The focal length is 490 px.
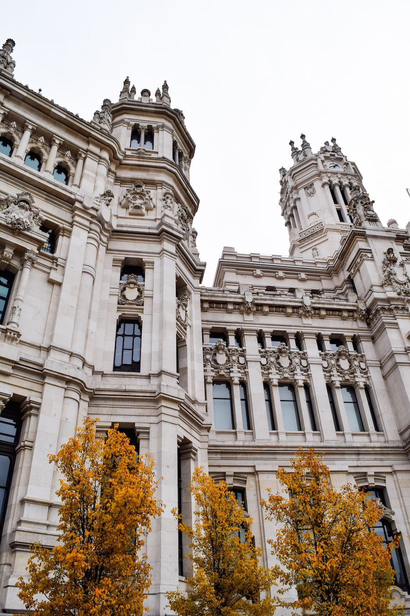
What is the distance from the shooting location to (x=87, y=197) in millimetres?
26391

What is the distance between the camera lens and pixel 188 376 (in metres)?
25.8

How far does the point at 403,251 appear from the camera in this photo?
37.5m

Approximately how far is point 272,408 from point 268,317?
6529 millimetres

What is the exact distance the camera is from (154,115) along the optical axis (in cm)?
3566

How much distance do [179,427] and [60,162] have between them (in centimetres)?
1652

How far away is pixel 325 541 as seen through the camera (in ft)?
57.1

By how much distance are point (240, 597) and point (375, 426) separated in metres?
16.5

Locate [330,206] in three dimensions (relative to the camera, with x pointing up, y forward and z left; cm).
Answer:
(1125, 5359, -1387)

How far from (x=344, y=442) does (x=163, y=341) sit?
501 inches

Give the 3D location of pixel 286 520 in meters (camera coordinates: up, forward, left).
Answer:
(-8.39, 19.19, -3.23)

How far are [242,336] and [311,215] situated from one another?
27.3 meters

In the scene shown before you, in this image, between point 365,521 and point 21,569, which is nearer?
point 21,569

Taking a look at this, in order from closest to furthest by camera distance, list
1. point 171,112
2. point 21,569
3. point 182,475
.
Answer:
point 21,569 < point 182,475 < point 171,112

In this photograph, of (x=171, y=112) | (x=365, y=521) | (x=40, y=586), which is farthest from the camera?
(x=171, y=112)

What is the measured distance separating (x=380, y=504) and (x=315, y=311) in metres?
12.8

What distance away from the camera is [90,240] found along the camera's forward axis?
83.3 ft

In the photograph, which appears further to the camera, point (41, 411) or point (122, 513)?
point (41, 411)

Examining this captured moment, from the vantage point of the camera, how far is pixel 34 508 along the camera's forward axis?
1656 cm

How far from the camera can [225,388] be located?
98.0 ft

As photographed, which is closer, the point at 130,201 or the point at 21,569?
the point at 21,569

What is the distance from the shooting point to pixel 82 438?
1489 centimetres

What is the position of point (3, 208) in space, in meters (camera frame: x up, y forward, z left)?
(4.77, 23.33, 9.70)
